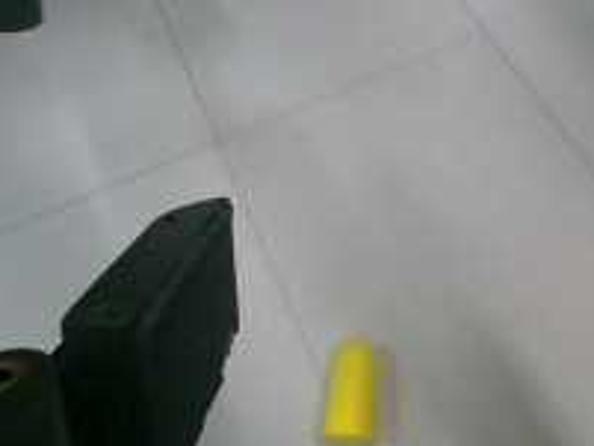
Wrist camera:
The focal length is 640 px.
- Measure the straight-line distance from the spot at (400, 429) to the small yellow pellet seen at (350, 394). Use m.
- 0.017 metres
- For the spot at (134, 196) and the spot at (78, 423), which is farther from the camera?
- the spot at (134, 196)
